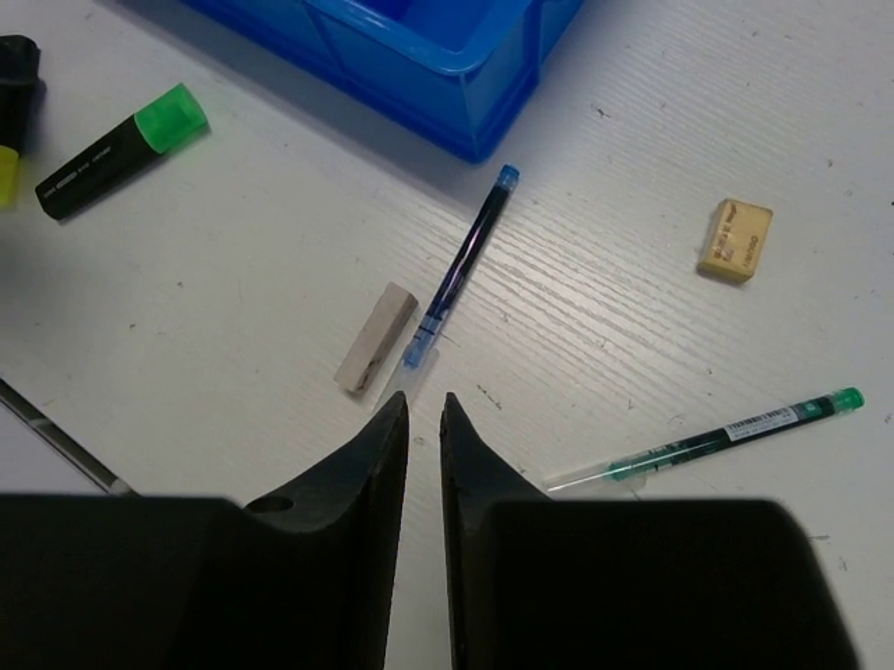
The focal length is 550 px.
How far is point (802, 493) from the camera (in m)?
0.235
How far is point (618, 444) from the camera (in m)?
0.250
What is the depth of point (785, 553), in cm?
3.3
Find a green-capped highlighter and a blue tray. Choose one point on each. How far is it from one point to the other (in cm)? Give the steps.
Green-capped highlighter: at (172, 119), depth ≈ 29.6 cm
Blue tray: at (444, 66), depth ≈ 19.8 cm
Offset in the image plane ≈ 15.1 cm
Depth offset = 29.6 − 19.8 = 9.8 cm
Straight-line distance = √(offset in the image plane² + depth offset²) = √(15.1² + 9.8²) = 18.0 cm
